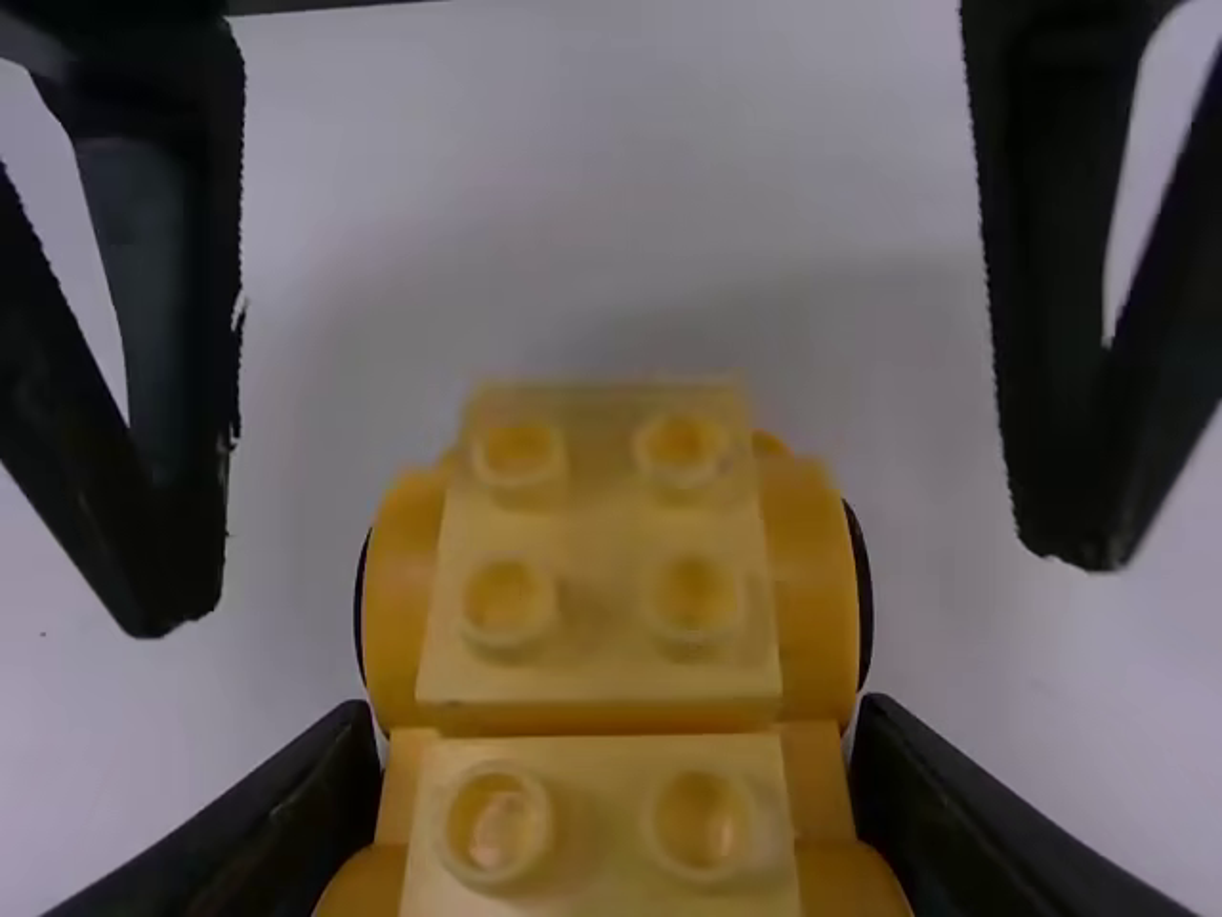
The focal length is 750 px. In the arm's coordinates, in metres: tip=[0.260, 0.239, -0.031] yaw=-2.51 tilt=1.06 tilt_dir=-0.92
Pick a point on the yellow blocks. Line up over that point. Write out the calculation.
Yellow blocks: pixel (596, 660)
Spot straight below the gripper: (618, 742)
Offset right in the picture ≈ 0.000 m
Offset up in the picture ≈ -0.001 m
Picture right, in the arm's axes = (cos(yaw), sin(yaw)) = (cos(-2.51), sin(-2.51)) = (-0.807, -0.590)
Picture up, in the arm's axes = (-sin(yaw), cos(yaw)) = (0.590, -0.807)
Move = offset right × picture right + offset up × picture up = 0.000 × (-0.807, -0.590) + (-0.001) × (0.590, -0.807) = (-0.001, 0.001) m
New position = tip + move = (0.260, 0.239) + (-0.001, 0.001) = (0.259, 0.240) m
Length of the move = √((-0.001)² + 0.001²) = 0.001 m
Lined up already (within 0.02 m)? 0.001 < 0.02, so yes
